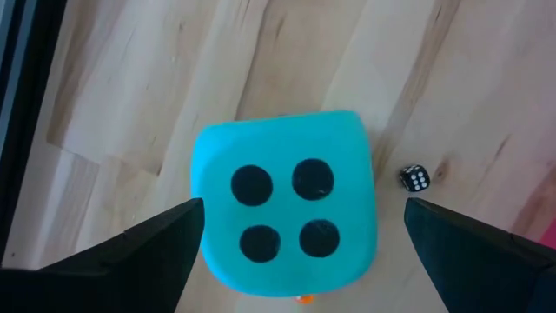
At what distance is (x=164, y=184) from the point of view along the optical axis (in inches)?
7.97

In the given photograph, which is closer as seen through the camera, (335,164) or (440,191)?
(335,164)

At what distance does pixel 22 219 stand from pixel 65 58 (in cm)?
12.9

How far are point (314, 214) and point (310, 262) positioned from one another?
21mm

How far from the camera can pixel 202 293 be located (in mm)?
214

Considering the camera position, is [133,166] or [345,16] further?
[133,166]

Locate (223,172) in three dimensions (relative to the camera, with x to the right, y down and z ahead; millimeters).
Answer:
(-23, 6, 116)

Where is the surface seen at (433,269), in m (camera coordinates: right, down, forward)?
(0.049, 0.036, 0.090)

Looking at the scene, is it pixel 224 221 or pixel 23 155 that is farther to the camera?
pixel 23 155

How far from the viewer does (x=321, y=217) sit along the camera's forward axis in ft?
0.381

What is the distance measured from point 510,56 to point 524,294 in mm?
172

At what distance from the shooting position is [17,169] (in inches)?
8.05

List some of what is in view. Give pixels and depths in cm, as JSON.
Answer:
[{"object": "tiny black die", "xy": [414, 179], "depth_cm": 17.7}, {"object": "teal die", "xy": [287, 209], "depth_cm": 11.7}]

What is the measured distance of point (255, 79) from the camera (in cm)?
18.7

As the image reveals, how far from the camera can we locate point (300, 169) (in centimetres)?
11.4

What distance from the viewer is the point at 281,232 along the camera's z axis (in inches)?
4.65

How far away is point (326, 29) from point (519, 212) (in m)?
0.178

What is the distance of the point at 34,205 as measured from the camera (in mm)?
212
